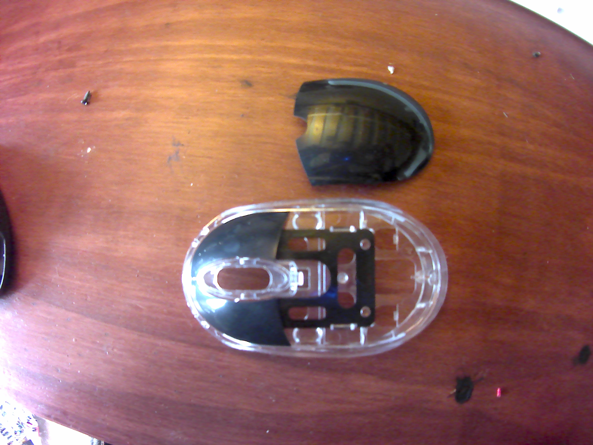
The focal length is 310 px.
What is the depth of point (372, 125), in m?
0.136
